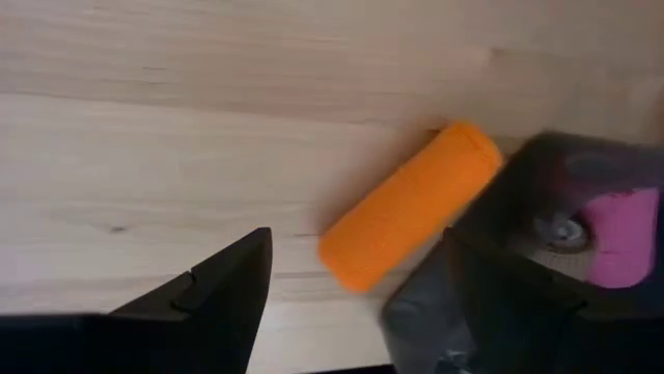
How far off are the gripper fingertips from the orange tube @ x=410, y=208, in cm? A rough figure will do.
roughly 7 cm
